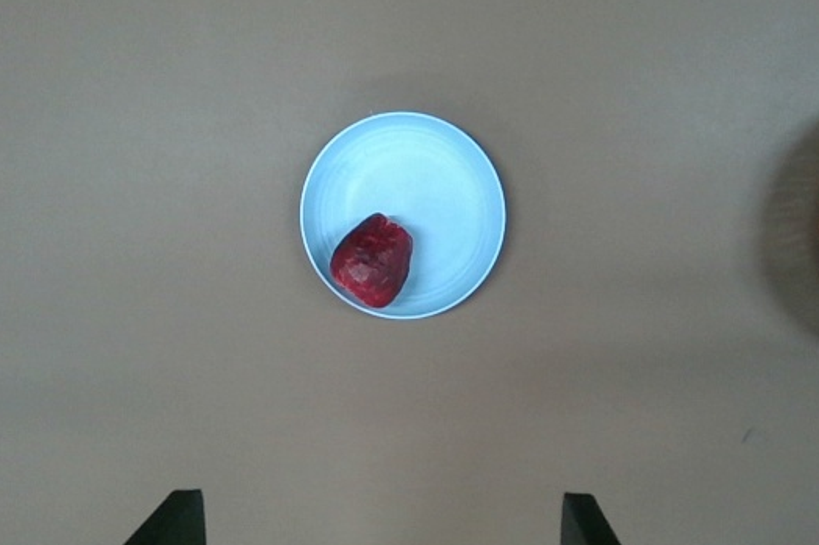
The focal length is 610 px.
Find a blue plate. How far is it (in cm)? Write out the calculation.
Pixel: (410, 167)
Edge pixels: (300, 215), (505, 215)
Apparent size = 505 - 300 = 205 px
Actual size ≈ 19.9 cm
Distance = focal length · actual size / apparent size = 610 · 19.9 / 205 = 59.2 cm
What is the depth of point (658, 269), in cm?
60.2
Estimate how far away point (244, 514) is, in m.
0.67
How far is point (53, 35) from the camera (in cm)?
59.5
